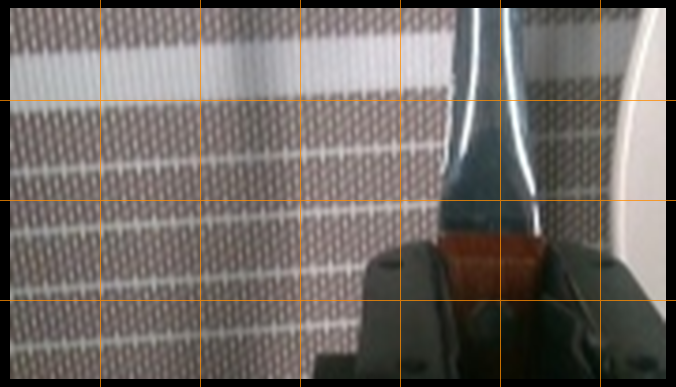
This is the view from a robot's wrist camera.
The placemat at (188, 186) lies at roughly 176 mm from the camera.
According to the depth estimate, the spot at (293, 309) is 182 mm from the camera.
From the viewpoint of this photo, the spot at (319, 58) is 171 mm away.
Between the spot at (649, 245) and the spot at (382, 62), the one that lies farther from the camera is the spot at (382, 62).
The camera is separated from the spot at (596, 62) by 172 mm.
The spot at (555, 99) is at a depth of 173 mm.
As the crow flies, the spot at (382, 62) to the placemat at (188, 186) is 48 mm.
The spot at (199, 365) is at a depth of 184 mm.
